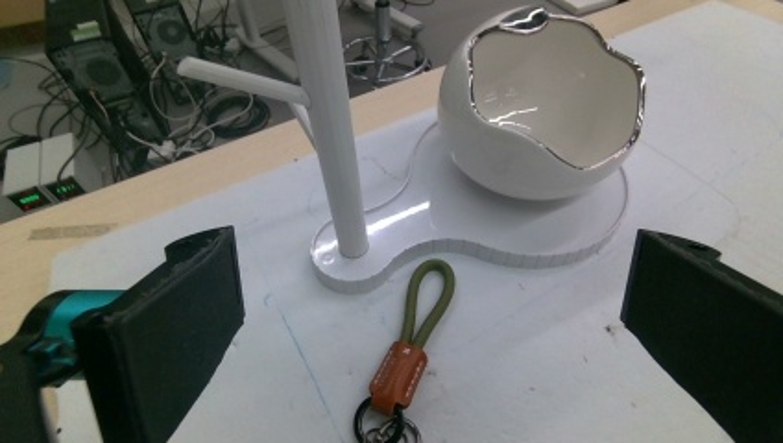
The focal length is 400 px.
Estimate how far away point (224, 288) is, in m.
0.081
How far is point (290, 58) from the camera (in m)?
1.635
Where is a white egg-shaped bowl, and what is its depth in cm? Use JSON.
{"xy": [542, 96], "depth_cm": 30.9}
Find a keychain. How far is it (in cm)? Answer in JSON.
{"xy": [401, 371], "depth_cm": 22.1}
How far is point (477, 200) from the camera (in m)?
0.298
